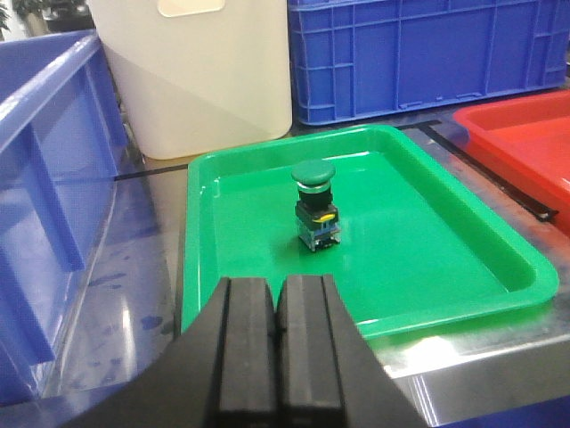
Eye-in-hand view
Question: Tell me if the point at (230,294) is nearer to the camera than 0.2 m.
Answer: Yes

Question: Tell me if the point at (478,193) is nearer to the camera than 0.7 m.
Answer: Yes

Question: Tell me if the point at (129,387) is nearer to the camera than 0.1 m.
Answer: Yes

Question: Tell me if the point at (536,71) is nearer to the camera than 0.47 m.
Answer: No

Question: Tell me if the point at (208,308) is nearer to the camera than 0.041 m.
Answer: No

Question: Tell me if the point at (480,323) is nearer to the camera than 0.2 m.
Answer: No

